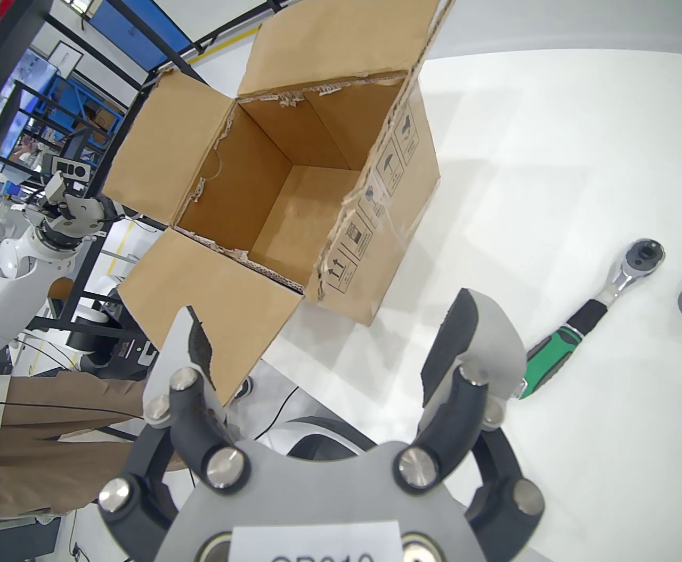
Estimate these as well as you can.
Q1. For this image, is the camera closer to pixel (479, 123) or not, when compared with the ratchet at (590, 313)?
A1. Nope

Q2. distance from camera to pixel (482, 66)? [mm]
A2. Its depth is about 364 millimetres.

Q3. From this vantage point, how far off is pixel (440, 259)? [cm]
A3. 33.2 centimetres, roughly.

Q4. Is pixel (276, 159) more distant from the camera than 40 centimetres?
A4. Yep

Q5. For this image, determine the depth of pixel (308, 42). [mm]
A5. It's roughly 310 millimetres from the lens.

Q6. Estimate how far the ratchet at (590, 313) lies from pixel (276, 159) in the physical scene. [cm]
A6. ~50.8 centimetres

